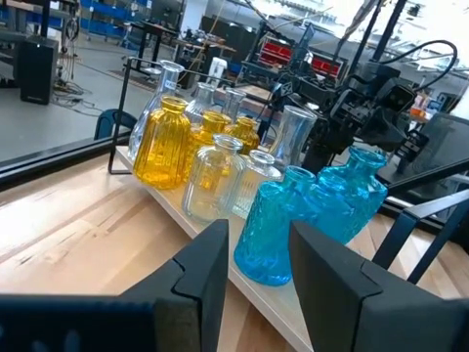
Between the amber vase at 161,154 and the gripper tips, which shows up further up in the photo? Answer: The amber vase at 161,154
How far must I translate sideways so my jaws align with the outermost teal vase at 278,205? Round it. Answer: 3 cm to the right
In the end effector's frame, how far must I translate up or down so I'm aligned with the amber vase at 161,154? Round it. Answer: 5 cm down
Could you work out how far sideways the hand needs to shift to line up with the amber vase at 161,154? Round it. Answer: 10 cm to the left
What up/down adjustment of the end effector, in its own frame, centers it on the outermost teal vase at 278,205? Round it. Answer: 7 cm down
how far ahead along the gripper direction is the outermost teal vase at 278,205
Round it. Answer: 17 cm
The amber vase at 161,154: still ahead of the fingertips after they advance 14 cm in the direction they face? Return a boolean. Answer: True
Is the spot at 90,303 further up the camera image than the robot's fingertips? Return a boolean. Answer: False
